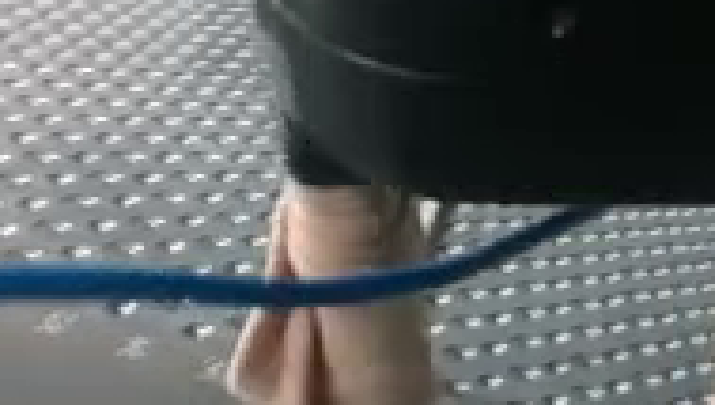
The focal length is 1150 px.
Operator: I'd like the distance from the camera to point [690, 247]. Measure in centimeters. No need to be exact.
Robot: That's 46 centimeters.
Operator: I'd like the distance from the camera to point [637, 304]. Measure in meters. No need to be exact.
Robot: Estimated at 0.40 meters.
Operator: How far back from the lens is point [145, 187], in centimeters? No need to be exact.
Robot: Somewhere near 38 centimeters.
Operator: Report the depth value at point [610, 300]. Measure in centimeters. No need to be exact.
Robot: Roughly 40 centimeters from the viewpoint.
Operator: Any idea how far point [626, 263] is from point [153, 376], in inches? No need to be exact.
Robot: Around 8 inches.
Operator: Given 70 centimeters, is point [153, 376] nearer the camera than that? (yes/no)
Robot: yes
